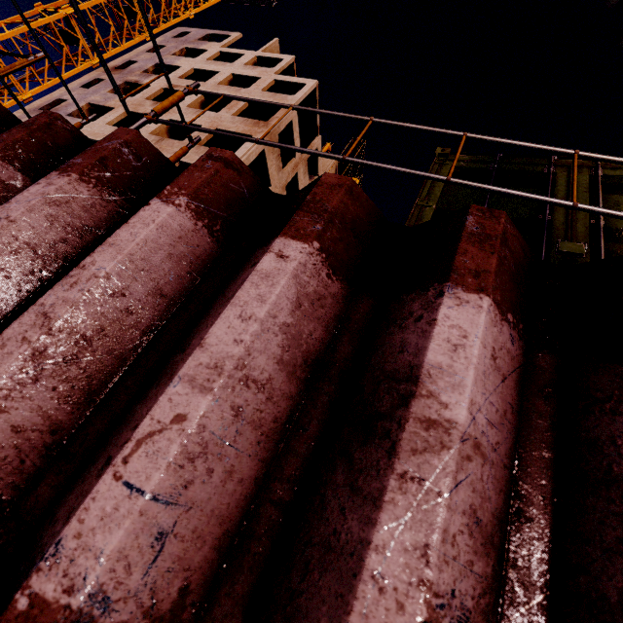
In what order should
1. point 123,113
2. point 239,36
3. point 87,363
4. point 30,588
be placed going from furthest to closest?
point 239,36 > point 123,113 > point 87,363 > point 30,588

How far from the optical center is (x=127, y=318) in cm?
91

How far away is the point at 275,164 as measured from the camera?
72.8ft

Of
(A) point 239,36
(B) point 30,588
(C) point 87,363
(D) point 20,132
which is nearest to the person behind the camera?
(B) point 30,588

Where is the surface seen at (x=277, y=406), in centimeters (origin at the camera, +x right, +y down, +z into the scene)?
(-8, 23, 77)

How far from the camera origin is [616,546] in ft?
1.86

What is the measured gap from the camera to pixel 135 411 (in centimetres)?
75

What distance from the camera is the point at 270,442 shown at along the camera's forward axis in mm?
737

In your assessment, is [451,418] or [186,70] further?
[186,70]

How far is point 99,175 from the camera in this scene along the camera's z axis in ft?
4.09

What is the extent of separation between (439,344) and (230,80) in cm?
3306

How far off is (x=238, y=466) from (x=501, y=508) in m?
0.56

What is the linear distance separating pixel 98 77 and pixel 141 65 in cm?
373

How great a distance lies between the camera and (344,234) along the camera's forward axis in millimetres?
1015

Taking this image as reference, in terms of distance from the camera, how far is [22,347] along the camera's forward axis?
776mm

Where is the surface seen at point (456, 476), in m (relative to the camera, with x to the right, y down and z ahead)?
(0.27, 0.31, 0.58)

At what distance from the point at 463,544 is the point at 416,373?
0.31 m

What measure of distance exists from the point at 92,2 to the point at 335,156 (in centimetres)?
2749

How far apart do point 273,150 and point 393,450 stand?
2373 cm

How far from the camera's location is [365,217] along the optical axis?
109 centimetres

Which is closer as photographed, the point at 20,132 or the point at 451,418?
the point at 451,418

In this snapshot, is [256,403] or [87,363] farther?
[87,363]

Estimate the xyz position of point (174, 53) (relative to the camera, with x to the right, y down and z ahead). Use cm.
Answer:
(-1278, -2415, 2911)
